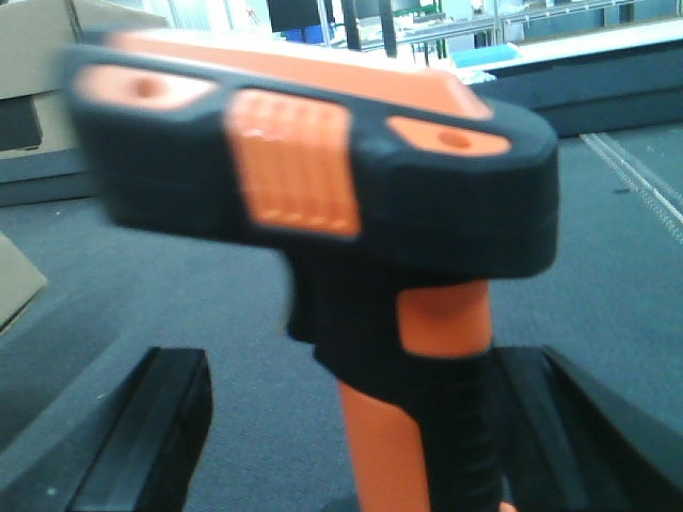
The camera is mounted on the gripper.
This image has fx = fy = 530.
**From this vantage point, how far off is the black panel at [17, 125]? Reply in plain English.**
Roughly 85.1 cm from the viewpoint.

**The orange handle at [395, 448] is how far from the camera? Reply in plain English.**
It's roughly 13.2 cm from the lens.

**Let me know the depth of the surface at [317, 272]. Reply in plain English.**
About 10.7 cm.

